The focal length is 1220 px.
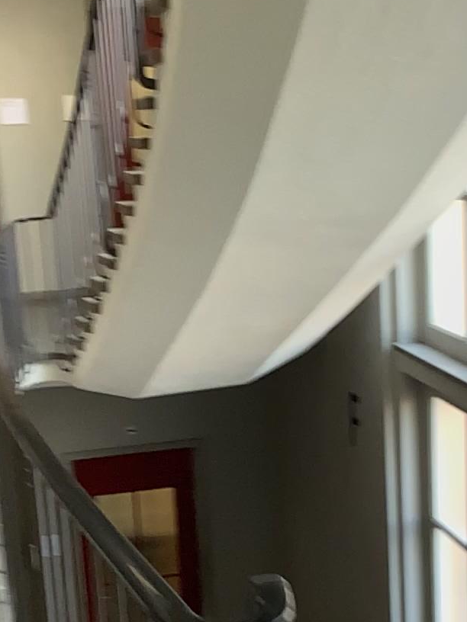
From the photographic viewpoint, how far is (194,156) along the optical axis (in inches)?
187

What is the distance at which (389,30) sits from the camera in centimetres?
406

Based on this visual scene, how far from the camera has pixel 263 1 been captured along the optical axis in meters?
3.88

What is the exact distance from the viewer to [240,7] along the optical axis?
3.92 metres

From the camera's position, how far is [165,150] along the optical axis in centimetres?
476
